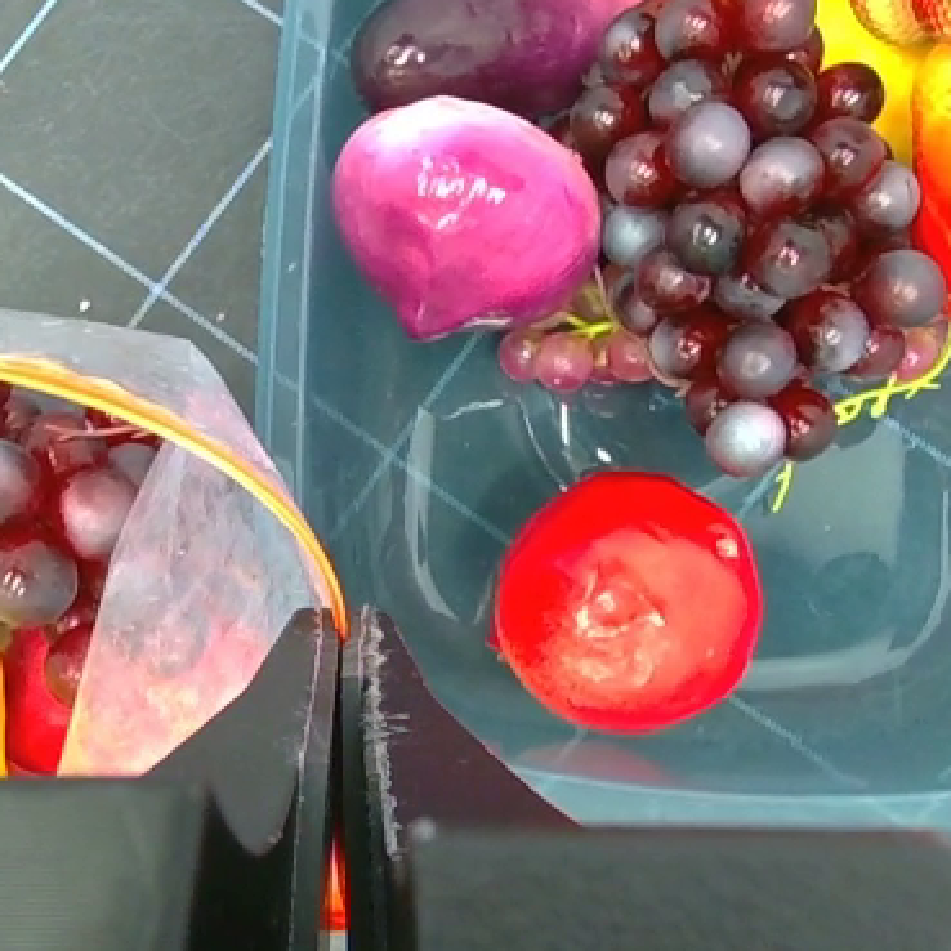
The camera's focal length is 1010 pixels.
**Question:** One person says the red fruit at column 627, row 604 is left of the yellow fruit at column 846, row 34 in the camera view; another says right. Which word did the correct person use: left or right?
**Answer:** Left.

**Question:** A speaker who always confuses left and right asks for 'the right one' of the red fruit at column 627, row 604 and the yellow fruit at column 846, row 34 in this picture. Which do they actually want, the yellow fruit at column 846, row 34 or the red fruit at column 627, row 604?
**Answer:** The red fruit.

